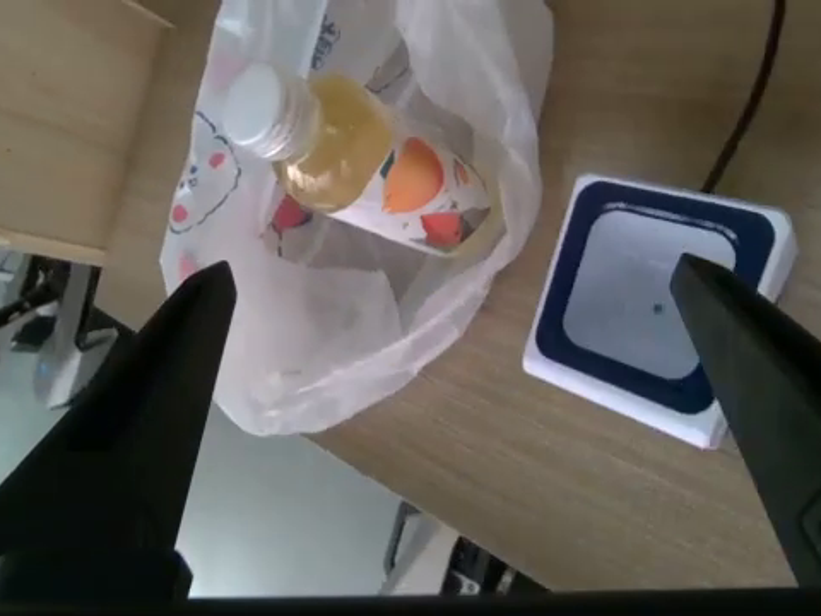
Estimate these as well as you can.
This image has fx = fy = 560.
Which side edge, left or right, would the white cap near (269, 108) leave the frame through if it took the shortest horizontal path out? left
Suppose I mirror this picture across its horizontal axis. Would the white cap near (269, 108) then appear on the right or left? left
